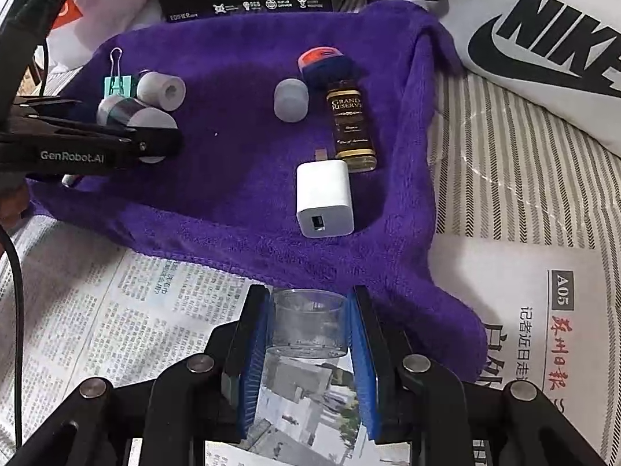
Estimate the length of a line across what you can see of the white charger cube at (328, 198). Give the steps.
Physical size ~ 2.5 cm
Edge pixels: (297, 202), (350, 196)
Apparent size = sqrt((350 - 297)**2 + (202 - 196)**2) = 53 px
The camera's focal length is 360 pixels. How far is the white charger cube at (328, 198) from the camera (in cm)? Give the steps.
Distance from the camera = focal length * physical size / apparent size = 360 * 2.5 / 53 = 17.0 cm
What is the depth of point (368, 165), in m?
0.198
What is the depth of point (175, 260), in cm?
19.2
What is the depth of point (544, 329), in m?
0.133
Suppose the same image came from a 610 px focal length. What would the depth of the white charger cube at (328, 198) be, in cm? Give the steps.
Distance from the camera = focal length * physical size / apparent size = 610 * 2.5 / 53 = 28.8 cm
